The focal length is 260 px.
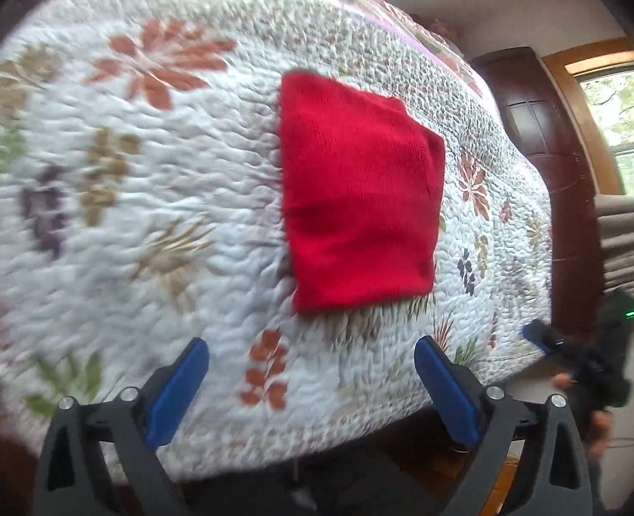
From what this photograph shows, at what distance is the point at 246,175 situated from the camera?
24.8cm

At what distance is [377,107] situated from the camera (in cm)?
29.0

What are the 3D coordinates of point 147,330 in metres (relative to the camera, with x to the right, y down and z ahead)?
(-0.157, 0.066, 0.196)

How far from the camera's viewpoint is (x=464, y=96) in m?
0.430

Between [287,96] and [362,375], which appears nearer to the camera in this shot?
[287,96]

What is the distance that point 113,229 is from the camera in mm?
179

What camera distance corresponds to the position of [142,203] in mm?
195

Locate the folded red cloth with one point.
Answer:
(360,197)

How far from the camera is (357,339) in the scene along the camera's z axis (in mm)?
306

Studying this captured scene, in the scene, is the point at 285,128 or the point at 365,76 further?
the point at 365,76

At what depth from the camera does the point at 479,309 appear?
452 millimetres

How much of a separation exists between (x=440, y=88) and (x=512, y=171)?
0.378m

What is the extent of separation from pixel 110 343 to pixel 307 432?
0.254 metres

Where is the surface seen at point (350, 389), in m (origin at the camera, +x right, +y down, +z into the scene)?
(0.044, 0.171, 0.305)

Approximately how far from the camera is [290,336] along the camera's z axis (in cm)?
26.7

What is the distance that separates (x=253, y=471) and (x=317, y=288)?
262 mm

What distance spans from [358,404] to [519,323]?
0.585m

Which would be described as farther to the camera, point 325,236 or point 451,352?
point 451,352
